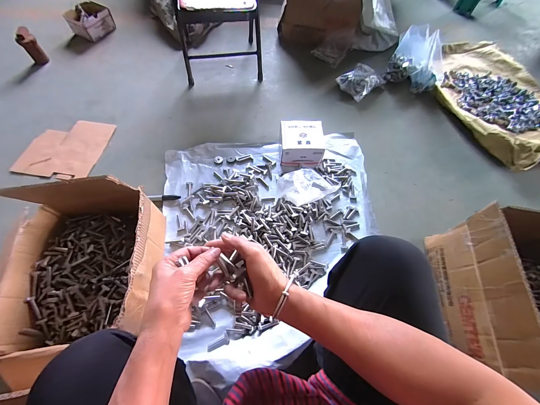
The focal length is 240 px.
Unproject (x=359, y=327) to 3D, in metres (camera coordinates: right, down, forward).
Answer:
(0.099, 0.139, 0.267)

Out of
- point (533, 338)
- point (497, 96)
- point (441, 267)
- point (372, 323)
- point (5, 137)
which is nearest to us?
point (372, 323)

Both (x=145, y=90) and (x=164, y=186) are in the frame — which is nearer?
(x=164, y=186)

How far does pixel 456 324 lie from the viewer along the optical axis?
56.1 centimetres

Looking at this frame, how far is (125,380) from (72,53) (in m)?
1.501

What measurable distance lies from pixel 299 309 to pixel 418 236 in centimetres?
64.9

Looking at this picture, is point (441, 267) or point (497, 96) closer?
point (441, 267)

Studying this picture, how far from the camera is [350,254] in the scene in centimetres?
35.8

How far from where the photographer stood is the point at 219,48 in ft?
3.866

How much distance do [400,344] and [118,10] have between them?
6.316ft

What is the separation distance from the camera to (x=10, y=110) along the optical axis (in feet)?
3.020

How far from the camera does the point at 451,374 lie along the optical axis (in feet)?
0.746

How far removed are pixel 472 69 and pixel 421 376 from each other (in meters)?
1.465

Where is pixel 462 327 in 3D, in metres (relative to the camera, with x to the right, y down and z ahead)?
(0.439, 0.285, 0.547)

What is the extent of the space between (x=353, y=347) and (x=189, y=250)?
23.3cm

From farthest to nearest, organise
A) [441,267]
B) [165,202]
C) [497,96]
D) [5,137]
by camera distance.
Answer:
1. [497,96]
2. [5,137]
3. [165,202]
4. [441,267]

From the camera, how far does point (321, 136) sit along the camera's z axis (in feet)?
2.698

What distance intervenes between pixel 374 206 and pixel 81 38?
62.49 inches

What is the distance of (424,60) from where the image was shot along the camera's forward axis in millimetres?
1001

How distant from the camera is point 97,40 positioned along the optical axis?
119.4 cm

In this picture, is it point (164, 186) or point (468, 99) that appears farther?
point (468, 99)

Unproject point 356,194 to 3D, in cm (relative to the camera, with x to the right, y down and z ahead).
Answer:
(29.1, -2.6, 81.1)

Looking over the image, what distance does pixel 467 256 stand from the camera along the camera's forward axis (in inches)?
22.37
